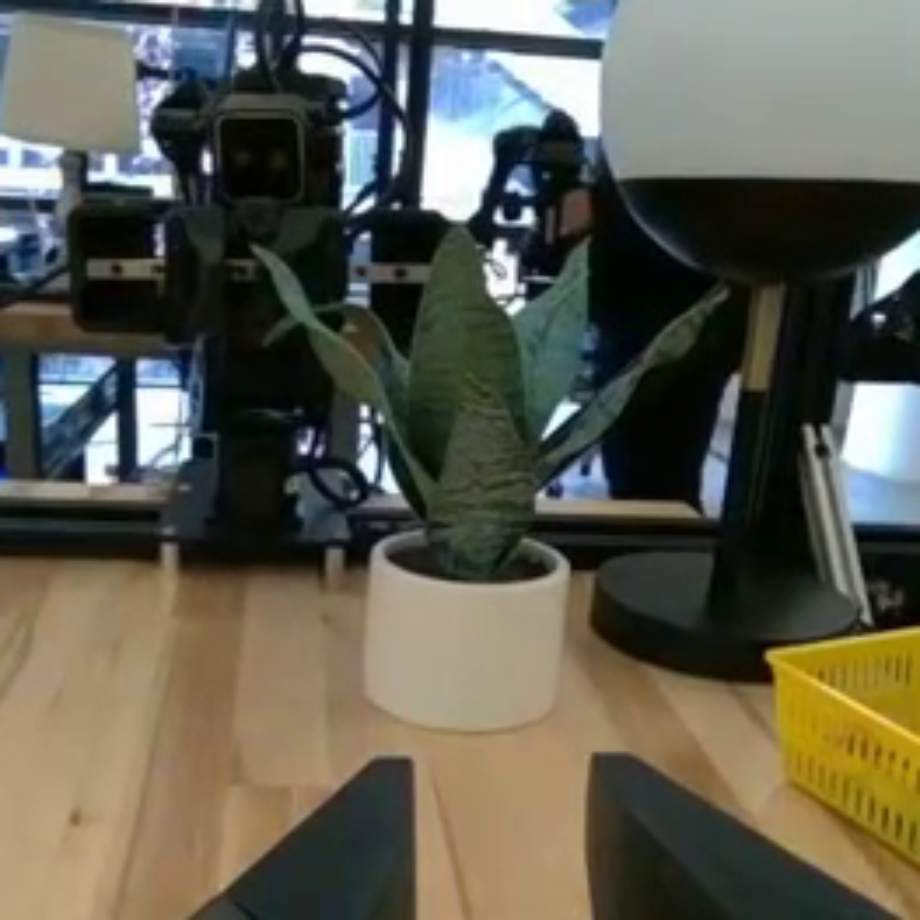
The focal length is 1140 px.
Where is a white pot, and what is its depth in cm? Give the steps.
Location: (460, 638)
Endpoints: (369, 626), (565, 641)
Size in the image = √((565 - 369)² + (641 - 626)²) = 197 px
True size ≈ 9.6 cm
Distance from the camera = focal length · true size / size in the image = 1140 · 9.6 / 197 = 55.6 cm
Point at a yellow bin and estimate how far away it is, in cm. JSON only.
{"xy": [904, 690], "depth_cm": 54.3}
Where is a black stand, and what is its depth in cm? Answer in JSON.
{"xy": [694, 613], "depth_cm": 64.5}
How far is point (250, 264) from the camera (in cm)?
56.9
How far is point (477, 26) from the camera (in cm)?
374.2
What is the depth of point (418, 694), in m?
0.553
